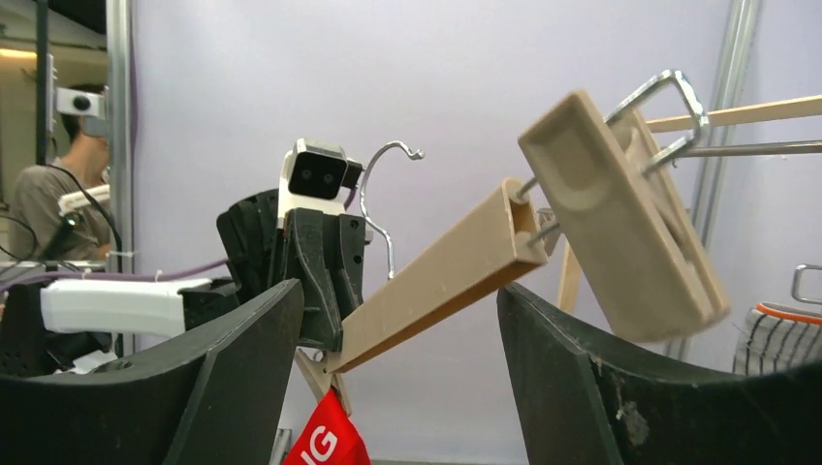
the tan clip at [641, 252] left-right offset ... 5.0 cm right.
